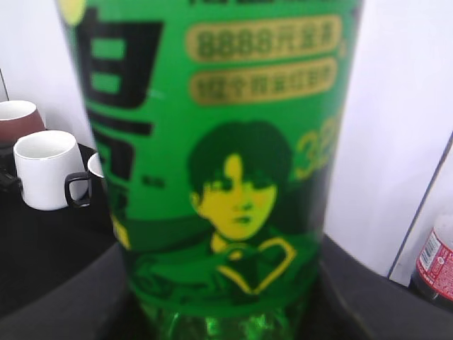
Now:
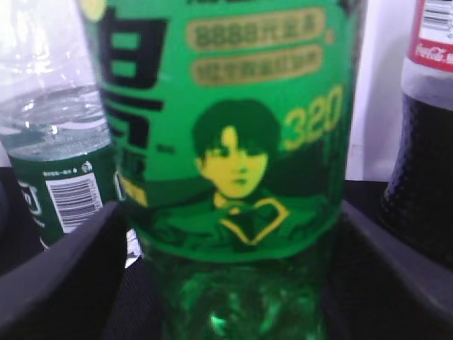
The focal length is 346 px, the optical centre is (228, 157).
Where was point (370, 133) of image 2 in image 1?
[413, 262]
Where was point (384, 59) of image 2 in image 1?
[429, 230]
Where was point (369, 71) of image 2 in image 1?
[419, 232]
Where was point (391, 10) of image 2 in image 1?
[438, 210]
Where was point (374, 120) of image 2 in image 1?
[416, 256]
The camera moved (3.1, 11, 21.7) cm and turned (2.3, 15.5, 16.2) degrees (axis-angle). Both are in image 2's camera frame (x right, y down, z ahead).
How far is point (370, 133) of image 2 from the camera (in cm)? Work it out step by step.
Match in image 1: (413, 262)
Lens distortion: small
Without the rotation = (413, 262) rotated by (-2.3, -15.5, -16.2) degrees = (329, 227)
Parallax in y = 227 - 133 = 94 px
Pixels from centre = 227 - 157 = 70 px
Depth = (focal length * move down - pixels from centre * move ahead) / parallax = (346 * 11 - 70 * 21.7) / 94 = (3806 - 1519) / 94 = 2287 / 94 = 24.3 cm
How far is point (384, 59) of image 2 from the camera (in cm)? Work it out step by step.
Match in image 1: (429, 230)
Lens distortion: small
Without the rotation = (429, 230) rotated by (-2.3, -15.5, -16.2) degrees = (333, 195)
Parallax in y = 195 - 59 = 136 px
Pixels from centre = 195 - 157 = 38 px
Depth = (focal length * move down - pixels from centre * move ahead) / parallax = (346 * 11 - 38 * 21.7) / 136 = (3806 - 824.6) / 136 = 2981.4 / 136 = 21.9 cm
